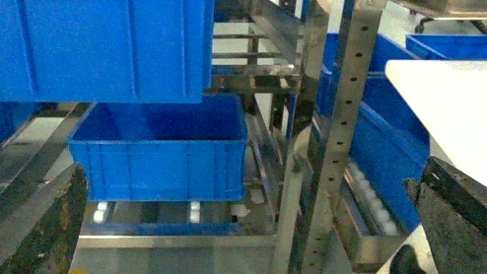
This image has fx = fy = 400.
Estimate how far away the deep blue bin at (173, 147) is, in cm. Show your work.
Real size ≈ 40.2 cm
Edges: (70, 147), (244, 147)
Size in pixels = 244 − 70 = 174 px
Depth = focal length × real size / size in pixels = 400 × 40.2 / 174 = 92.4 cm
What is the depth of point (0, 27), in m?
0.49
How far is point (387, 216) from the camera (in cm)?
85.4
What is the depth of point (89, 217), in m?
1.00
